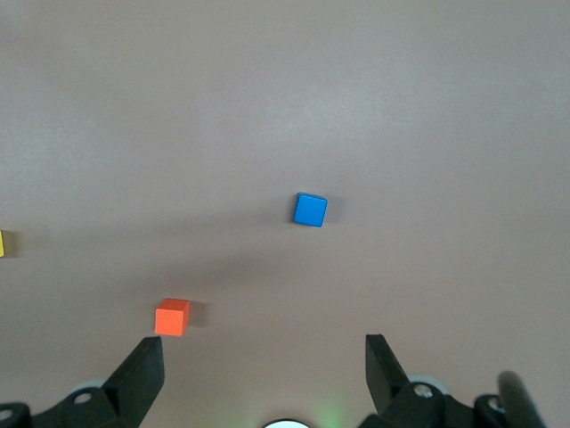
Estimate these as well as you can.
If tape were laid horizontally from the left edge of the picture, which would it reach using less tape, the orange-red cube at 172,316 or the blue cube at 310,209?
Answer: the orange-red cube
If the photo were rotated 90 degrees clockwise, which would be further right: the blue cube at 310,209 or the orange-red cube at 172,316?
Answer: the blue cube
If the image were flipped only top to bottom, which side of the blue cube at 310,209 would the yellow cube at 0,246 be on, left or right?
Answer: left
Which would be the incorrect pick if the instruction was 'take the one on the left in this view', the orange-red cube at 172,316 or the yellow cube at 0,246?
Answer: the orange-red cube
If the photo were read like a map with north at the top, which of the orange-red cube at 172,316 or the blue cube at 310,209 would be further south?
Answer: the orange-red cube
